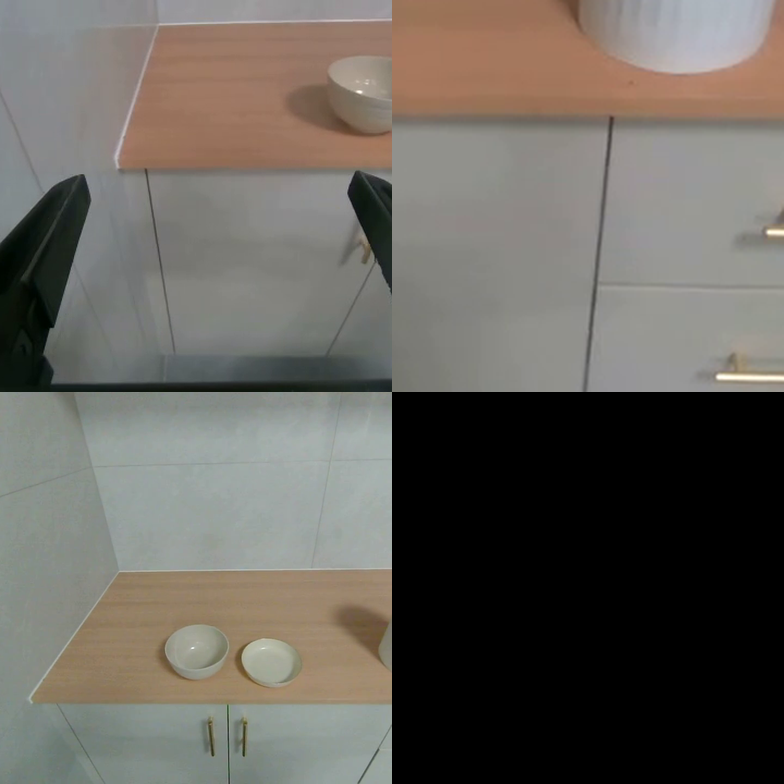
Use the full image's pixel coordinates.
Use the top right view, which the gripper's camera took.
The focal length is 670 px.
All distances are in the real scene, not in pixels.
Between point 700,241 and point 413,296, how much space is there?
0.872ft

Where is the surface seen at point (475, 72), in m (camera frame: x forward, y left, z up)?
(0.445, 0.076, 0.083)

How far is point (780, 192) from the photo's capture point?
53.5 cm

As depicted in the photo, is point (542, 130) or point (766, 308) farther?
point (766, 308)

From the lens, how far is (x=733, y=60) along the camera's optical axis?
46.6cm

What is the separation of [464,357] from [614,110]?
378 millimetres

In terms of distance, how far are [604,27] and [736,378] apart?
1.334 ft

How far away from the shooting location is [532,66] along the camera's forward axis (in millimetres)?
453

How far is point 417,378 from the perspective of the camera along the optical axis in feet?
2.426

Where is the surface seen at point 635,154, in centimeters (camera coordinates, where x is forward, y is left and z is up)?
(49.6, -3.3, 3.0)

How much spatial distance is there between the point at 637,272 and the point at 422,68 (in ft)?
0.880

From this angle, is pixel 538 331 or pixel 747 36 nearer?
pixel 747 36

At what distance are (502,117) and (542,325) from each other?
0.272m

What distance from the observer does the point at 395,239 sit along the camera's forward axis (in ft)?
1.829

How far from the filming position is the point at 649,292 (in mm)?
627

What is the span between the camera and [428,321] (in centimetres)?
65.4

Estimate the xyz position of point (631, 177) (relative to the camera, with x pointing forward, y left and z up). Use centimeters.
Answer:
(51.3, -3.1, 1.4)

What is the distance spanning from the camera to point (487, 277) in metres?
0.604

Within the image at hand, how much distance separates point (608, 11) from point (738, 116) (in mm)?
110

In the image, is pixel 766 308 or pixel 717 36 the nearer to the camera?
pixel 717 36

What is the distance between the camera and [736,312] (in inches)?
25.91
